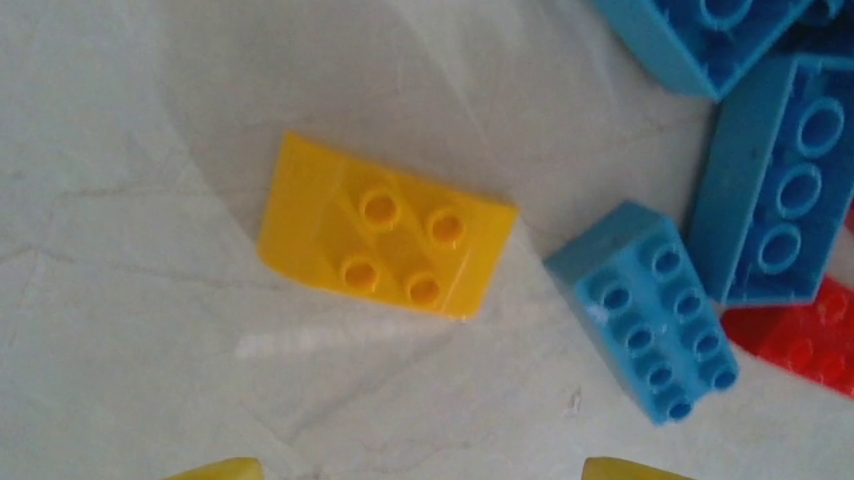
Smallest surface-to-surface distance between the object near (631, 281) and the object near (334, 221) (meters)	0.021
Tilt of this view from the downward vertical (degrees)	22
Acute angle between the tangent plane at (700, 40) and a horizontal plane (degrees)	5
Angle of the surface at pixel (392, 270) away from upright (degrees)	85
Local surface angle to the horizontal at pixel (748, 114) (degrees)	89
